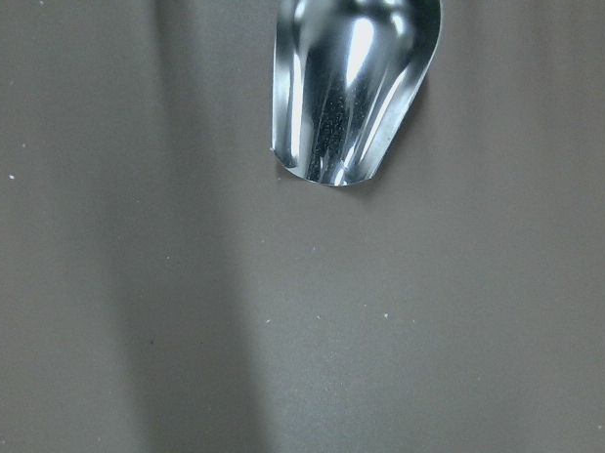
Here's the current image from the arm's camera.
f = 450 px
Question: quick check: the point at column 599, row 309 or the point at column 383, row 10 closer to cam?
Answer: the point at column 383, row 10

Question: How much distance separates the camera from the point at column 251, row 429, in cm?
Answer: 31.9 centimetres

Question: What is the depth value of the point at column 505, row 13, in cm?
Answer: 29.2 centimetres

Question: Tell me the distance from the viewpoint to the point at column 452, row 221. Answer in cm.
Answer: 30.5 centimetres

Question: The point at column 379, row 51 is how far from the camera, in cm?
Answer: 27.0 centimetres

